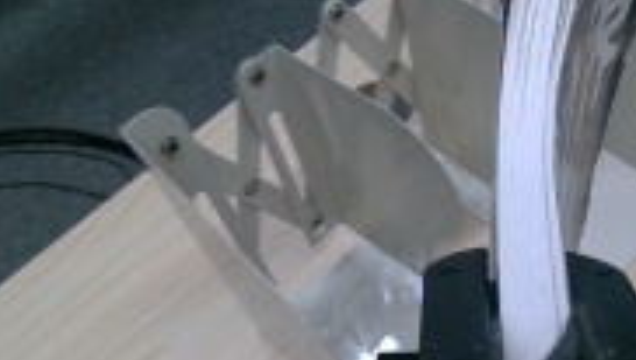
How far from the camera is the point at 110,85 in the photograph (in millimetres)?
1597

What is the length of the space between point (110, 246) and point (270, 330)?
170mm

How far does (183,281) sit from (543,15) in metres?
0.387

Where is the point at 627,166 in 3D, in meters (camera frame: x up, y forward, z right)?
(0.010, 0.442, 0.187)

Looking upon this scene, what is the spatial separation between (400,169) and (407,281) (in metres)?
0.116

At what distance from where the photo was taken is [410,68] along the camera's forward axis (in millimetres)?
421

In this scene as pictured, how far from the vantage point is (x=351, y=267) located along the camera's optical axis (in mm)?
449

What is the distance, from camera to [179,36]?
1.639 meters

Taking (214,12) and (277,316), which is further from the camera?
(214,12)

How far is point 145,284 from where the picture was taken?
1.574 feet

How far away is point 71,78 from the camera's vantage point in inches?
64.36

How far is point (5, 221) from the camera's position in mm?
1442

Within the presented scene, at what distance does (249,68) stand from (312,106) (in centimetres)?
3.8

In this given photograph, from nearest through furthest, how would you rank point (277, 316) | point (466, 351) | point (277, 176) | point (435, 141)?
point (466, 351) → point (277, 316) → point (277, 176) → point (435, 141)

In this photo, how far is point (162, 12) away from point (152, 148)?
143.5 centimetres

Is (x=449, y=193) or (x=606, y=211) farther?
(x=606, y=211)

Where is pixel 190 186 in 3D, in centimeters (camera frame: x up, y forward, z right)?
(-0.4, 34.9, -5.4)

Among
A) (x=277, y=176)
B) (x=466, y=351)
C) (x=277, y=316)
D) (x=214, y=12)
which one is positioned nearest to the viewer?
(x=466, y=351)

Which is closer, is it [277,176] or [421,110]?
[277,176]

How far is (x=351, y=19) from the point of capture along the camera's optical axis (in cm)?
37.1

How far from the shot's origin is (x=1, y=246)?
1411 mm

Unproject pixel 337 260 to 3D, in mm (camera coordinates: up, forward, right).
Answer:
(-48, 455, 12)

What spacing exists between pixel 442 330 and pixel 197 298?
0.390 metres
